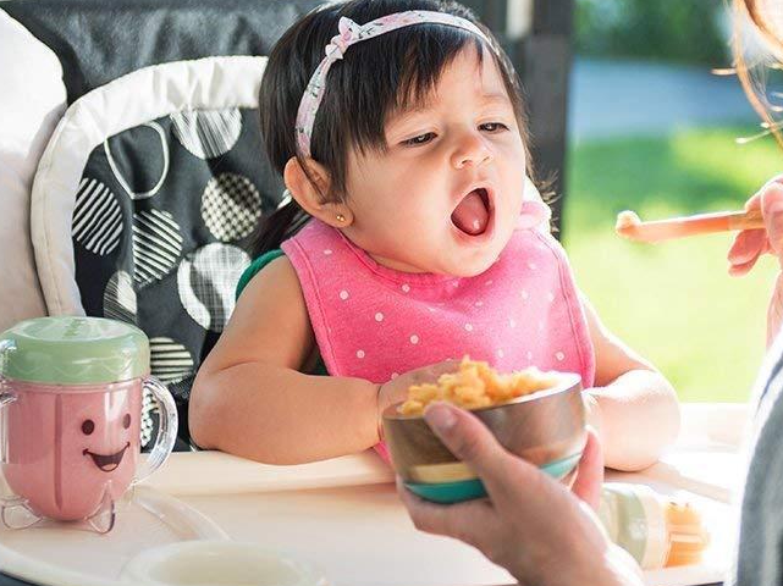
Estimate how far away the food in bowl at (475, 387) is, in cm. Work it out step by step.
Endpoints: (407, 390), (555, 377)
True size ≈ 10.3 cm
Size in the image = √((555 − 407)² + (390 − 377)²) = 149 px
Focal length ≈ 1640 px
Distance from the camera = focal length × true size ÷ size in the image = 1640 × 10.3 ÷ 149 = 113.4 cm
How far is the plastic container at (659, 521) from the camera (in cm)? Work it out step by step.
Endpoints: (604, 526), (706, 526)
True size ≈ 7.8 cm
Size in the image = 706 − 604 = 102 px
Distance from the camera = focal length × true size ÷ size in the image = 1640 × 7.8 ÷ 102 = 125.4 cm
